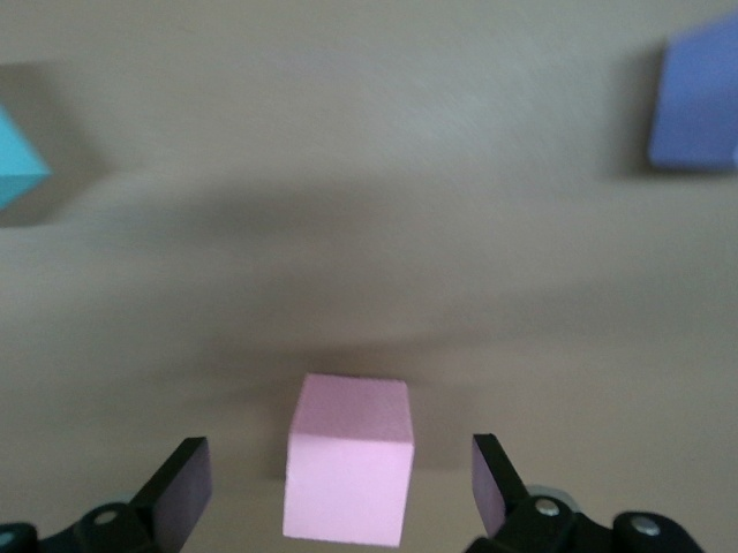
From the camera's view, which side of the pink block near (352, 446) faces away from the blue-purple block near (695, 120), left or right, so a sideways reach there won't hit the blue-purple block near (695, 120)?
Left.
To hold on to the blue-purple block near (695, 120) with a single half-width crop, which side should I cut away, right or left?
Left.
